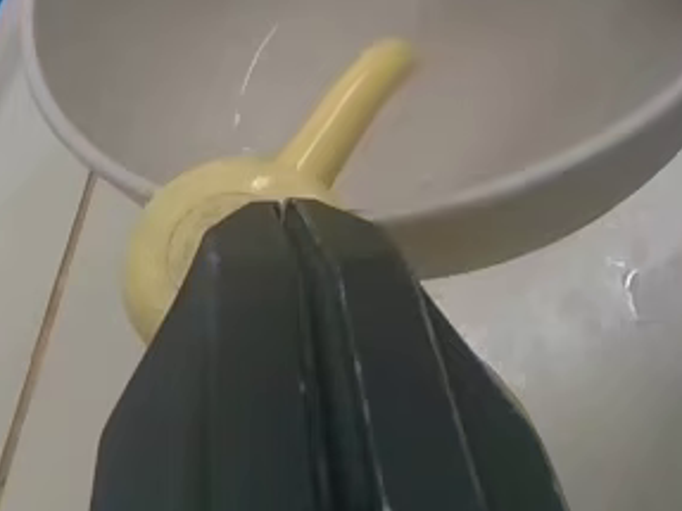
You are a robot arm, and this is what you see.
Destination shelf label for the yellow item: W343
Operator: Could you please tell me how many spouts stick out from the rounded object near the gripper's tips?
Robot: There is one spout.
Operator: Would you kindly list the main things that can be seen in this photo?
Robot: The photo shows dark gripper jaws, a rounded yellow object with a spout, a pale bowl-like container, and a light surface beneath them.
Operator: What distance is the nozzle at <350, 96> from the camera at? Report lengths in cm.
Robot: 13.5
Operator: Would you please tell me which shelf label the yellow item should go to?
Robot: The yellow item should go to the shelf labelled W343.
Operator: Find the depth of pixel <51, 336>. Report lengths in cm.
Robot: 38.0
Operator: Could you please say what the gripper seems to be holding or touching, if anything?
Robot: The gripper's jaws appear to be at or against a rounded yellow object with a spout, though it isn't clear whether they are gripping it.
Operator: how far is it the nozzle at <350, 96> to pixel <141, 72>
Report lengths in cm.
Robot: 6.0
